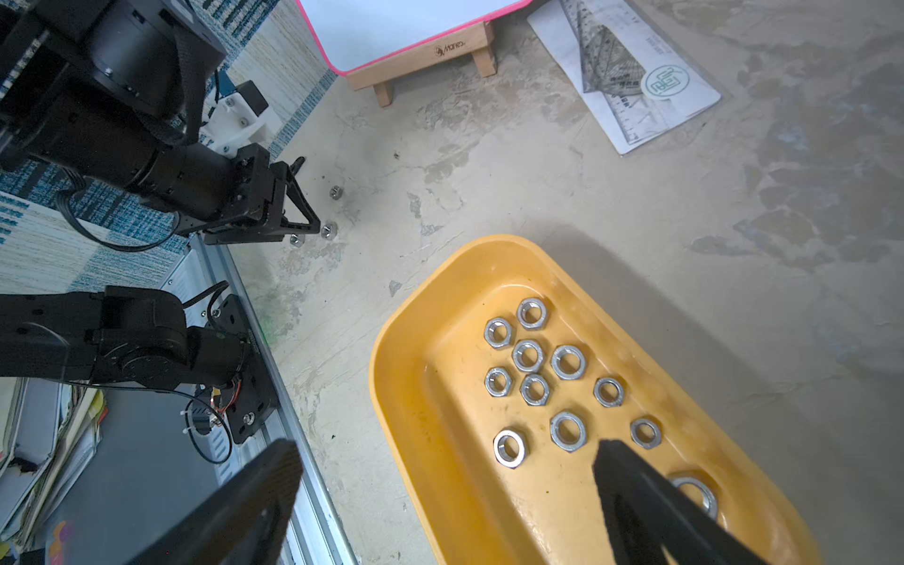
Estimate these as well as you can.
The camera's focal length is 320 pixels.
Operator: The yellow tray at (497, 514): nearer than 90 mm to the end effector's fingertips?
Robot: No
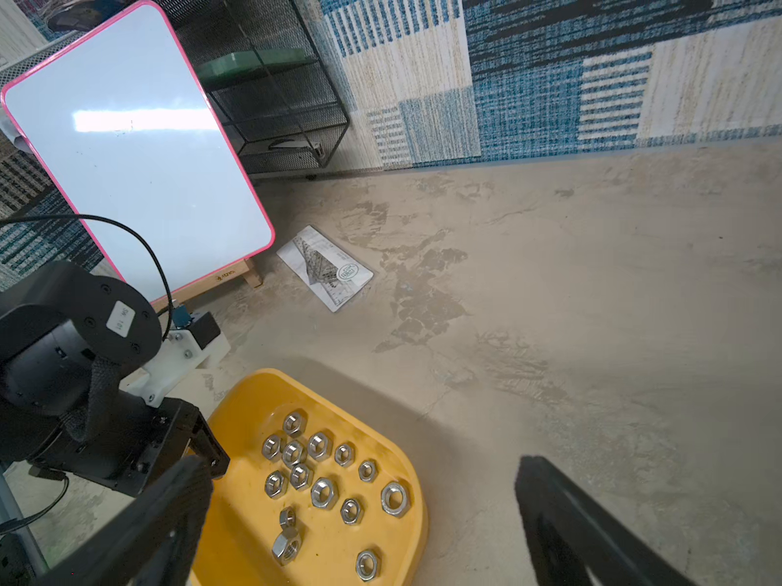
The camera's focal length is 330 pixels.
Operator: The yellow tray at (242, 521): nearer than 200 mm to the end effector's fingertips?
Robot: No
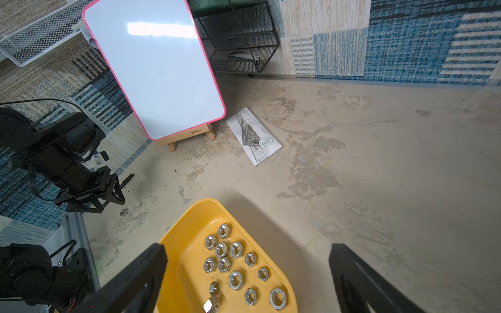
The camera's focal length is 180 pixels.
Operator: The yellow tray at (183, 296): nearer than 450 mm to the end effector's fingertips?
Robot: Yes
